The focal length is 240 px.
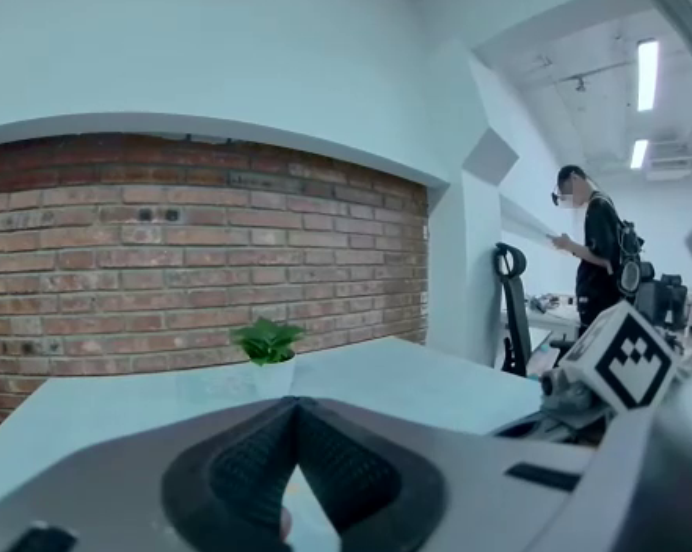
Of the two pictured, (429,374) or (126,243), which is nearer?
(126,243)

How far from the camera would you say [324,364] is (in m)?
0.684

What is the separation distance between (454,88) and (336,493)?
1.356m

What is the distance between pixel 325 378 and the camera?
592 mm

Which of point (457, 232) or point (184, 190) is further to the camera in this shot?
point (457, 232)

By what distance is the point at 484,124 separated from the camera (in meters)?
0.857

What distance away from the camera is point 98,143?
14.83 inches

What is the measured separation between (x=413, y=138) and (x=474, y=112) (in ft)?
1.068

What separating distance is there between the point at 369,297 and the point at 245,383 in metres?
0.559

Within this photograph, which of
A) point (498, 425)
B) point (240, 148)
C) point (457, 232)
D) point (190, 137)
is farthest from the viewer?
point (457, 232)

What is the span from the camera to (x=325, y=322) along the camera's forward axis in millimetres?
813

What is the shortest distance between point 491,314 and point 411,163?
2.744 ft

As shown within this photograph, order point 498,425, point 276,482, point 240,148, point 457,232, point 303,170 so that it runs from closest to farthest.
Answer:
point 276,482, point 498,425, point 240,148, point 303,170, point 457,232

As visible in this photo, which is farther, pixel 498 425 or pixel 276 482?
pixel 498 425

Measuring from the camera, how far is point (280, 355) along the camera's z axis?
0.485 meters

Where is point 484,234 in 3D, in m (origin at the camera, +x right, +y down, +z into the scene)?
(0.660, -0.196, 1.082)

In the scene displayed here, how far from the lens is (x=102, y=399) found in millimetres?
317

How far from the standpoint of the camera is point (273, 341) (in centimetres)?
48.9

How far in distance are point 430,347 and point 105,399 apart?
124.7cm

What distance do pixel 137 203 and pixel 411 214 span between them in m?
1.045

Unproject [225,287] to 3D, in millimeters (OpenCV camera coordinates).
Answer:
(-340, 33, 612)

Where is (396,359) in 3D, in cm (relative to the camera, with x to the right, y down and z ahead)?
(16.6, 26.7, 74.2)

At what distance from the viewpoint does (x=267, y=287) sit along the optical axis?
0.688m
